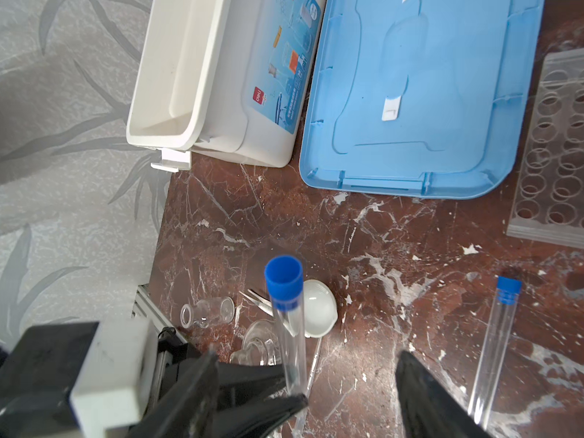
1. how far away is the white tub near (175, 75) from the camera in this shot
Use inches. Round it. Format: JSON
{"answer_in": 17}
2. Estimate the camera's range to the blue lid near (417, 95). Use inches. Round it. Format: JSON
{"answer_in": 11}
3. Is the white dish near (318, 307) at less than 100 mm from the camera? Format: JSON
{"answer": false}
